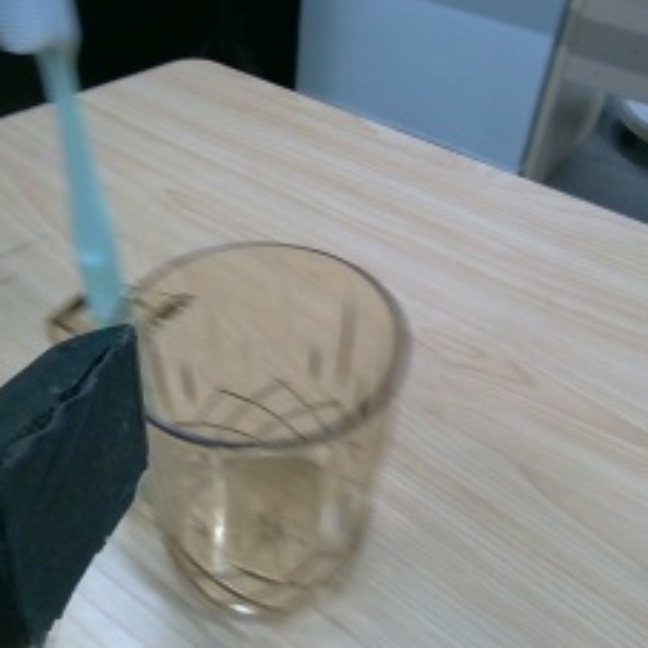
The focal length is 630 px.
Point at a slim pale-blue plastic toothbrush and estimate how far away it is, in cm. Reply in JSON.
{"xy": [27, 7], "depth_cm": 13.7}
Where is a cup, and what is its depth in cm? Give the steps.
Position in the image: (268, 322)
Opposite edges: (262, 245), (292, 608)
Size in the image = √((292 − 262)² + (608 − 245)²) = 364 px
Physical size ≈ 11.8 cm
Depth = focal length × physical size / size in the image = 630 × 11.8 / 364 = 20.4 cm
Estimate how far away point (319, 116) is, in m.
0.510
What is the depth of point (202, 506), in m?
0.159
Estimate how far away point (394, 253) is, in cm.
37.2
